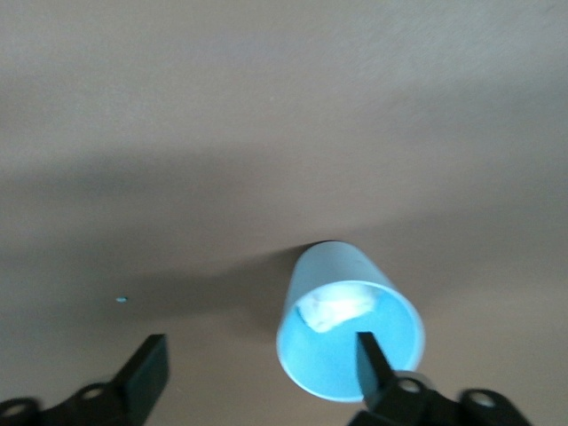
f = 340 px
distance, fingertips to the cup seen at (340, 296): 8 centimeters
